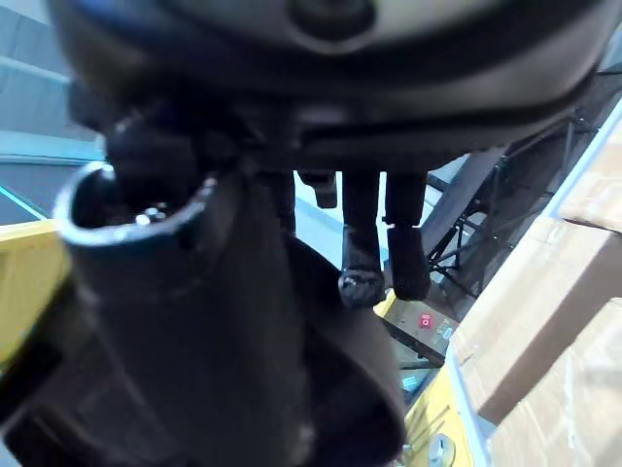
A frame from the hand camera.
### Where along the depth axis is the surface at (143, 385), counting from the camera? No need to be exact. Don't use digits.
sixty-five millimetres

### Which is at a greater distance from the camera, the surface at (365, 33) or the surface at (153, 419)?
the surface at (153, 419)

### Is the dark housing near (292, 370) or the surface at (79, 265) the nearer one?
the surface at (79, 265)

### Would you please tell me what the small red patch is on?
The small red patch is on a grey box-like object.

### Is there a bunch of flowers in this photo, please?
No, there are no flowers to be seen in this photo.

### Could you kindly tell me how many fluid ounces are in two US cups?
Two US cups equal 16 US fluid ounces.

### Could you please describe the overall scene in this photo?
Large black mechanical parts, including a hollow cylinder and some finger-like pieces, fill much of the close foreground. Behind them are yellow surfaces, a grey box with a small red patch, and tan cardboard-like surfaces on the right. Dark framework and pale grey-blue surfaces can be seen further back.

### Tell me how far it is between the surface at (103, 119) and the dark housing near (292, 370). No need to be exact. Don't use digits.
seventy-six millimetres

